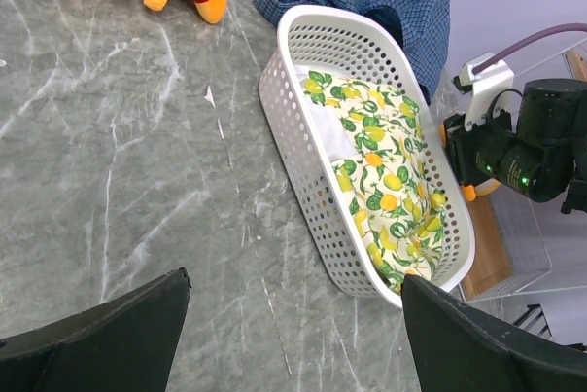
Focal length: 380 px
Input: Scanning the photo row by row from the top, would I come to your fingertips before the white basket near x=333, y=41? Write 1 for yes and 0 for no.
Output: 0
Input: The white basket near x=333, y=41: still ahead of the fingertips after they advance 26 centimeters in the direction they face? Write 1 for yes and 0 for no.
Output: 1
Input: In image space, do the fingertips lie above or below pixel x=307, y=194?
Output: below
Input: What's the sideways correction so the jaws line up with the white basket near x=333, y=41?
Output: 3.1 centimeters to the right
